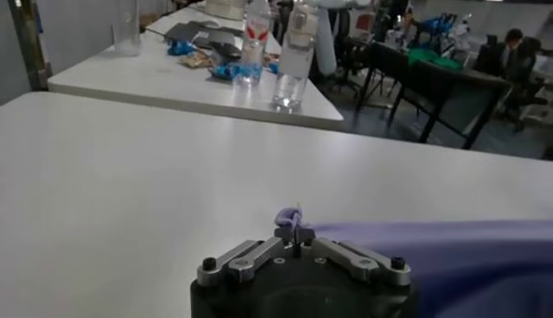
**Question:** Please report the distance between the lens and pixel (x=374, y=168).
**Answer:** 18.7 in

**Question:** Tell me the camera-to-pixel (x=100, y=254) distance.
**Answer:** 9.4 in

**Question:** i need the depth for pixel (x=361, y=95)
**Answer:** 127.9 in

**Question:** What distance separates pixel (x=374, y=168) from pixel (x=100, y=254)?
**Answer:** 15.6 in

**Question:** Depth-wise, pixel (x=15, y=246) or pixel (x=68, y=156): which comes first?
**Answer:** pixel (x=15, y=246)

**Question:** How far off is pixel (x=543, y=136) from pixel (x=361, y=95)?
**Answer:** 113.9 in

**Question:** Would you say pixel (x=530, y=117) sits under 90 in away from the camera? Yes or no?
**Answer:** no

